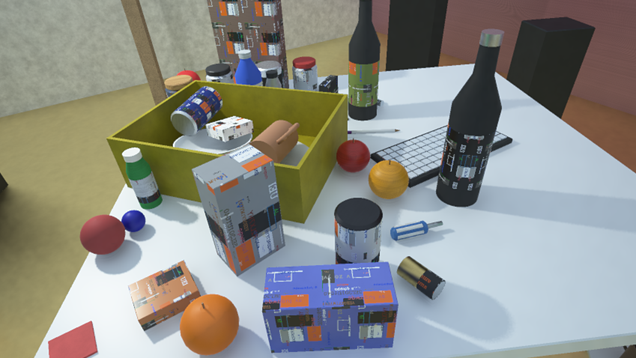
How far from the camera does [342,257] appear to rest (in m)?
0.525

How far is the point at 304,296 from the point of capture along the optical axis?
1.425ft

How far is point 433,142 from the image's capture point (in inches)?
33.04

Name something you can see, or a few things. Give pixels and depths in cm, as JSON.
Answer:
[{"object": "tile", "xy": [73, 346], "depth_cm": 49.1}, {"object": "ball", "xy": [103, 234], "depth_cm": 59.0}, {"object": "box", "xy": [249, 28], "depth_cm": 102.4}]

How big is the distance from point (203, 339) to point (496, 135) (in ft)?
2.434

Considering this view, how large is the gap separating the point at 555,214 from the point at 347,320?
1.489ft

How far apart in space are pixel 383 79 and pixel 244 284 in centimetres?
85.6

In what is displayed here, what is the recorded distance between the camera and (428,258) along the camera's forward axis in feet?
1.938

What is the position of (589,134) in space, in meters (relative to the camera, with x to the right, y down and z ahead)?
(1.717, -0.282, 2.359)

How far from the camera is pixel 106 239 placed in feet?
1.945

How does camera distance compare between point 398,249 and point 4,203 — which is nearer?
point 398,249

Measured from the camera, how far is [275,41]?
1.025 m

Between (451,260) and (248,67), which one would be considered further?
(248,67)

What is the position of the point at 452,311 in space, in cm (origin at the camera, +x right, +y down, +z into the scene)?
(18.5, 18.2, 51.3)

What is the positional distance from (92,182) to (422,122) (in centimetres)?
203.7

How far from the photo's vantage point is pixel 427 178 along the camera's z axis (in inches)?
29.38

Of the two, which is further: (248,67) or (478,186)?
(248,67)

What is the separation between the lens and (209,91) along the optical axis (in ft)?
2.838
